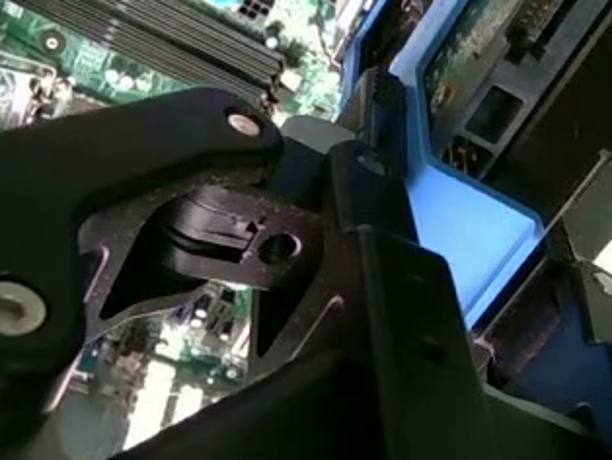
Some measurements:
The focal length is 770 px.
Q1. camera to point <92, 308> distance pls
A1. ~96 millimetres

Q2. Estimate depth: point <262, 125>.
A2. ~115 millimetres

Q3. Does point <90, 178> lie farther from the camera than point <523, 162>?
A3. no

